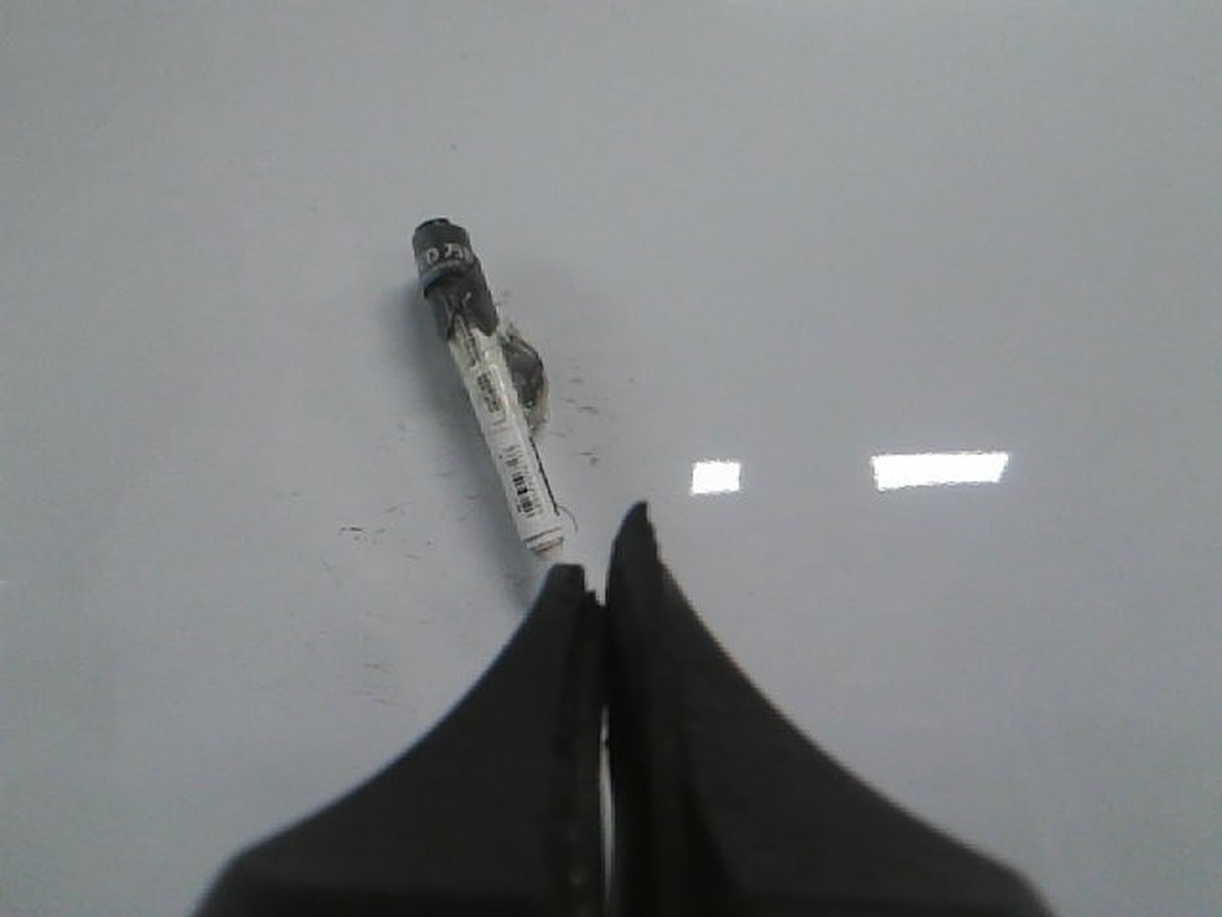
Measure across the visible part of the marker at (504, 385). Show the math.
Physical span ≈ 11.2 cm
Edge pixels: (439, 221), (562, 532)
Span in pixels = sqrt((562 - 439)^2 + (532 - 221)^2) = 334 px
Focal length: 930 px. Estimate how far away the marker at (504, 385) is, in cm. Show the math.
Depth = focal length * physical span / span in pixels = 930 * 11.2 / 334 = 31.2 cm
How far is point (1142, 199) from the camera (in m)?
0.34
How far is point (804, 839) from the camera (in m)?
0.06
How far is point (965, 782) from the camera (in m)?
0.31
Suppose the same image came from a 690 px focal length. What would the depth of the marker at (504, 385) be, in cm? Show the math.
Depth = focal length * physical span / span in pixels = 690 * 11.2 / 334 = 23.1 cm
